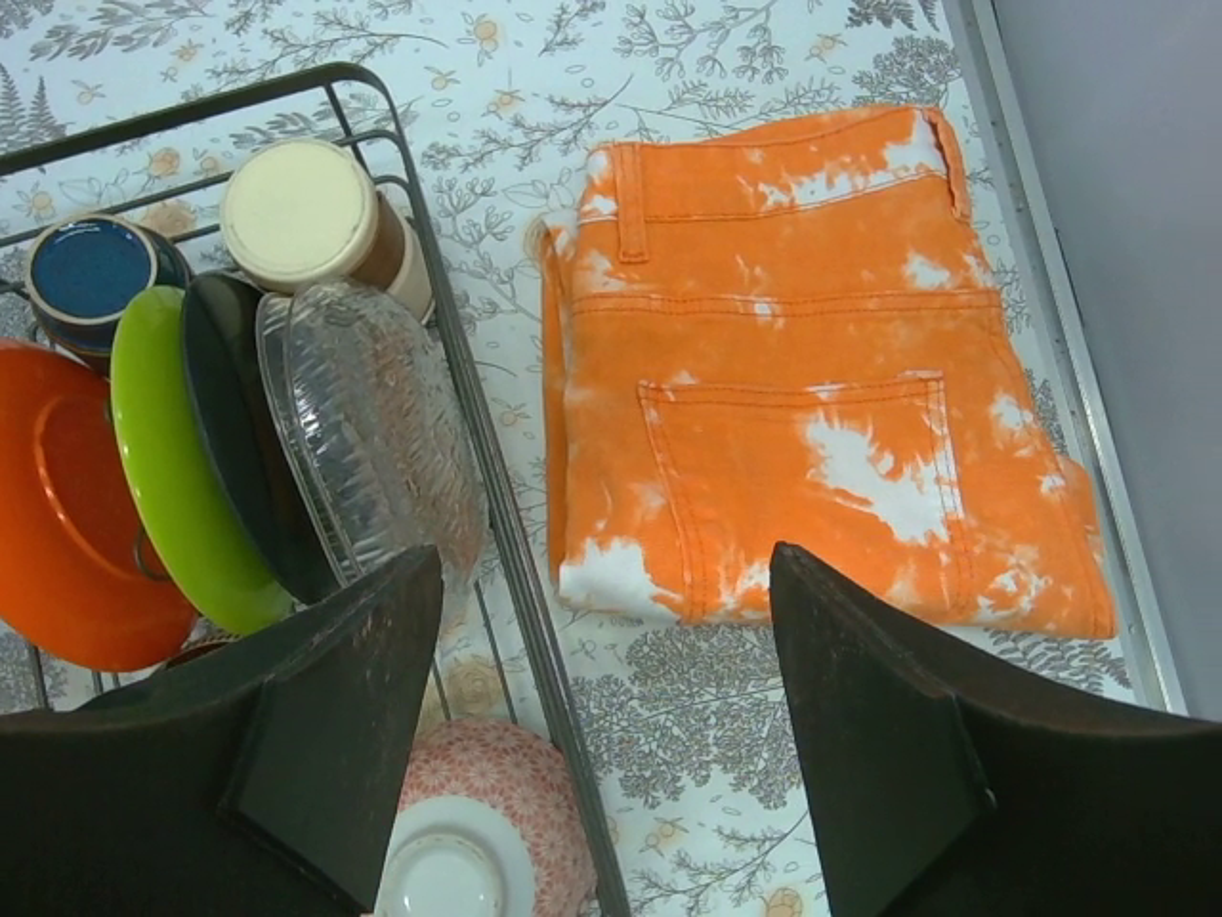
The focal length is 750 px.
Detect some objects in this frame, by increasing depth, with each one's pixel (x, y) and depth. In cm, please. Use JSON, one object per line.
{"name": "clear glass dish", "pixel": [363, 404], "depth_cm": 24.7}
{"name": "green plate", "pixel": [184, 511], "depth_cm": 25.8}
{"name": "orange plate", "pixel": [71, 581], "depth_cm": 27.6}
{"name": "pink patterned bowl", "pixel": [487, 824], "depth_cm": 29.9}
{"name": "cream ceramic mug", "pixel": [296, 214], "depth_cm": 30.4}
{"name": "dark blue mug", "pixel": [83, 272], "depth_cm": 30.7}
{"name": "orange folded pants", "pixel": [793, 331], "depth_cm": 36.4}

